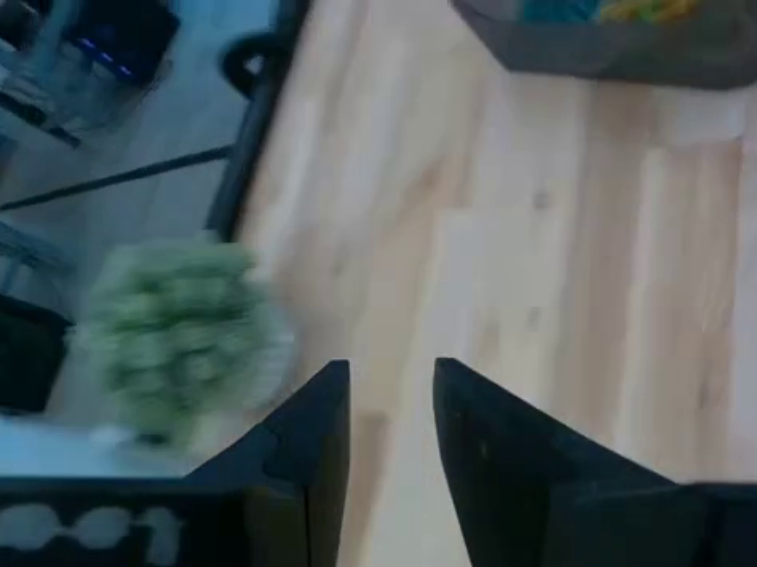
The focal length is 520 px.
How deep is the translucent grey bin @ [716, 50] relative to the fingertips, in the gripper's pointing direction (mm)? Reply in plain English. Measured along the approach axis, the fingertips are short of the translucent grey bin by 184 mm.
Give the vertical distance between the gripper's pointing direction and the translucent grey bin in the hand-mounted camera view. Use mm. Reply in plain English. In the tool frame, the up-or-down offset from the tool line to the translucent grey bin is 82 mm up.
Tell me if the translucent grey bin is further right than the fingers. Yes
